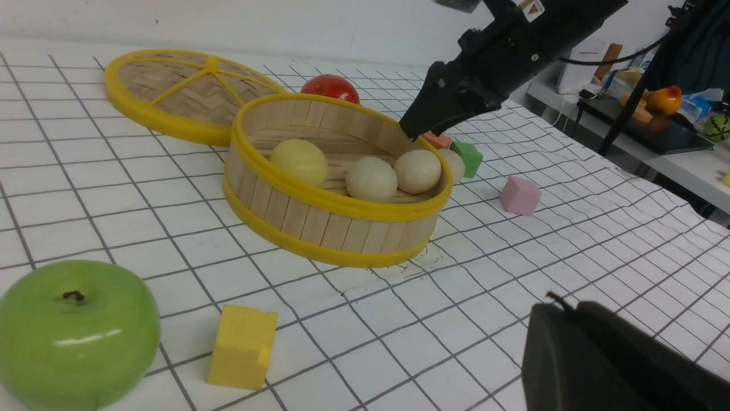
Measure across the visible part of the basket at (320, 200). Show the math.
Real size ≈ 19.8 cm
Opposite edges: (229, 145), (437, 218)
Apparent size = √((437 − 229)² + (218 − 145)²) = 220 px
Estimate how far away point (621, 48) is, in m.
1.648
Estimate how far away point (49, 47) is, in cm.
61.5
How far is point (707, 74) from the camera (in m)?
1.662
